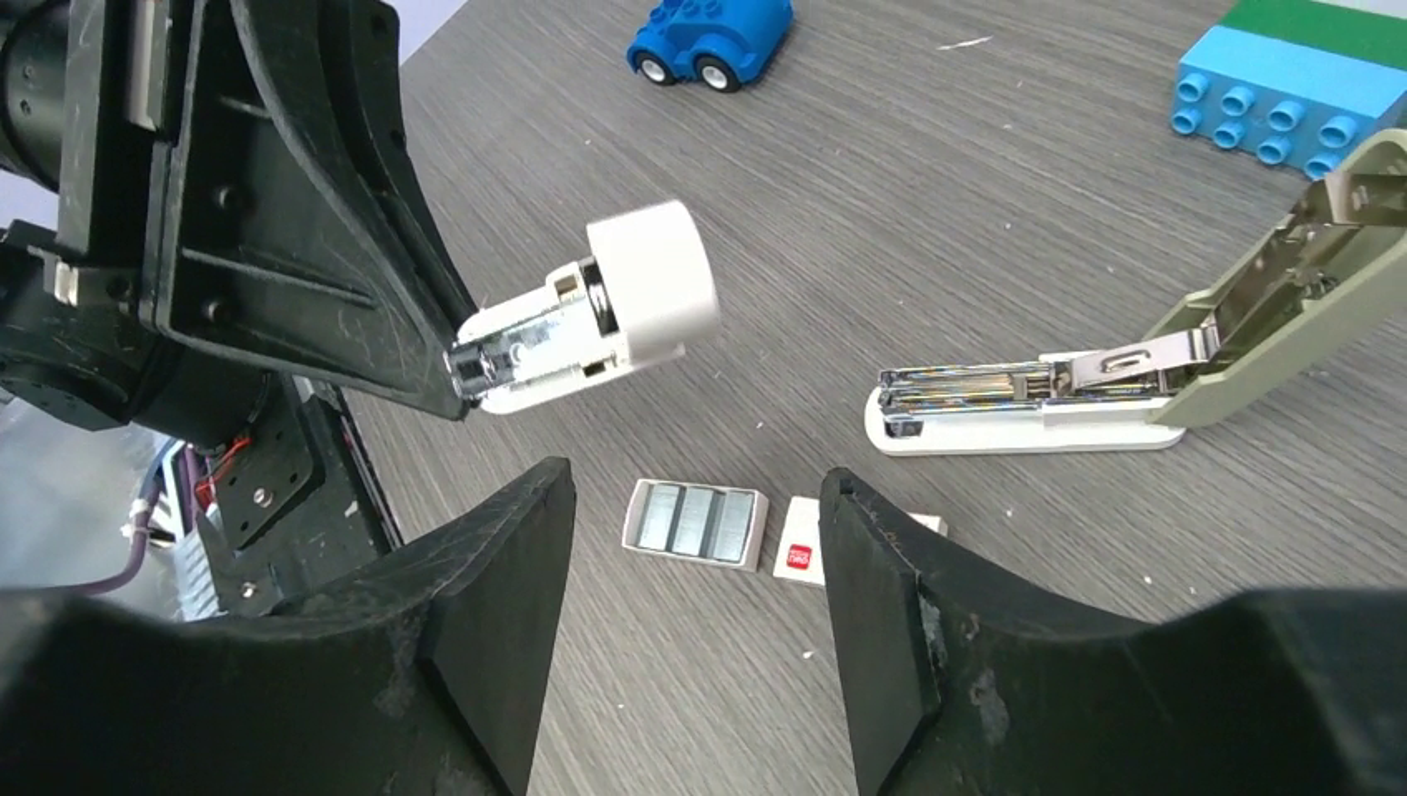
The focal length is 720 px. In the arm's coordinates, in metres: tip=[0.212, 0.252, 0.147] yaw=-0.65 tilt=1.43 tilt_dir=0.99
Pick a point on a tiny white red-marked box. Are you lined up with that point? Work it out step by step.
Tiny white red-marked box: pixel (798, 554)
Spot straight below the gripper: (853, 622)
Error right in the image ≈ -0.014 m
Error up in the image ≈ 0.021 m
Image right, in the arm's axes = (cos(yaw), sin(yaw)) = (cos(-0.65), sin(-0.65)) = (0.796, -0.605)
Image up, in the arm's axes = (-sin(yaw), cos(yaw)) = (0.605, 0.796)
Move = error right · image right + error up · image up = -0.014 · (0.796, -0.605) + 0.021 · (0.605, 0.796) = (0.002, 0.025) m
Target = tip + move = (0.212, 0.252) + (0.002, 0.025) = (0.214, 0.277) m
Length of the move = √(0.002² + 0.025²) = 0.025 m
Lined up (within 0.02 m)? 0.025 ≥ 0.02, so no
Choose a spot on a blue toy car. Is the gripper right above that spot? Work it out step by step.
Blue toy car: pixel (705, 40)
Spot straight below the gripper: (853, 622)
Error right in the image ≈ -0.037 m
Error up in the image ≈ 0.297 m
Image right, in the arm's axes = (cos(yaw), sin(yaw)) = (cos(-0.65), sin(-0.65)) = (0.796, -0.605)
Image up, in the arm's axes = (-sin(yaw), cos(yaw)) = (0.605, 0.796)
Move = error right · image right + error up · image up = -0.037 · (0.796, -0.605) + 0.297 · (0.605, 0.796) = (0.150, 0.259) m
Target = tip + move = (0.212, 0.252) + (0.150, 0.259) = (0.362, 0.511) m
Length of the move = √(0.150² + 0.259²) = 0.299 m
Lined up (within 0.02 m)? 0.299 ≥ 0.02, so no
